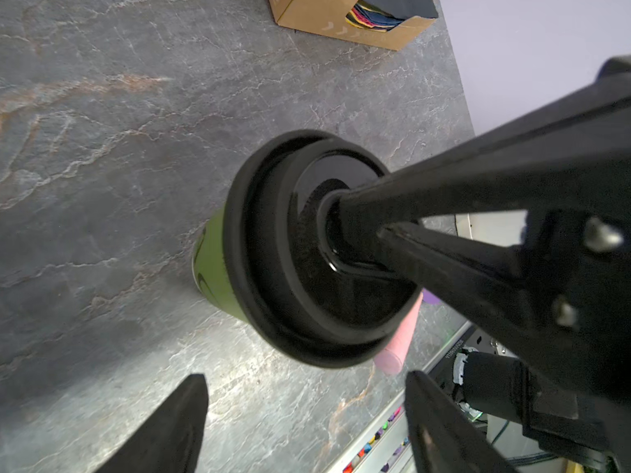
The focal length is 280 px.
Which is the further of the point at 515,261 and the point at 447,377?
the point at 447,377

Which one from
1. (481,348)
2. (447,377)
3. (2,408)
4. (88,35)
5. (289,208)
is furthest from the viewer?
(481,348)

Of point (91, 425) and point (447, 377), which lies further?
point (447, 377)

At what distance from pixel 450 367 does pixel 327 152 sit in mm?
334

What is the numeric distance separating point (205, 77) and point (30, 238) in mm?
148

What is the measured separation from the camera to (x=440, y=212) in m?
0.076

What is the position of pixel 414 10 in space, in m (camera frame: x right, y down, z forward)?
(0.113, -0.243, 0.321)

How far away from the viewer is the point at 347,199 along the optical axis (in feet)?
0.306

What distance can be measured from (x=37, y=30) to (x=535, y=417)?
473 mm

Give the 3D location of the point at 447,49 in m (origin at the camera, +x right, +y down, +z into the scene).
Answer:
(0.226, -0.301, 0.487)

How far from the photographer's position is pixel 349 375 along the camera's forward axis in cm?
25.4

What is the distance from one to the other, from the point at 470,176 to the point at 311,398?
212 millimetres

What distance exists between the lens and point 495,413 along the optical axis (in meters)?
0.312

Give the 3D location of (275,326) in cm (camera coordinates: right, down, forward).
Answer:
(-1.3, 2.7, 9.1)

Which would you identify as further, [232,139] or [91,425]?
[232,139]

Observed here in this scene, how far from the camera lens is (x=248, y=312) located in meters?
0.088

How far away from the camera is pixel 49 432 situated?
0.430 ft

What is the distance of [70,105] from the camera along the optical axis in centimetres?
15.2

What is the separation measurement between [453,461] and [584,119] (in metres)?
0.080

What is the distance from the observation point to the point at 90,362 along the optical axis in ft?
0.471

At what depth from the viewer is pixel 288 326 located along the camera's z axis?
0.301ft

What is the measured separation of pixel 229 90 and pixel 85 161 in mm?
113

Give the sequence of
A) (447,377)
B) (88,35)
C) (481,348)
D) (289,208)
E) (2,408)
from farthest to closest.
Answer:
(481,348), (447,377), (88,35), (2,408), (289,208)
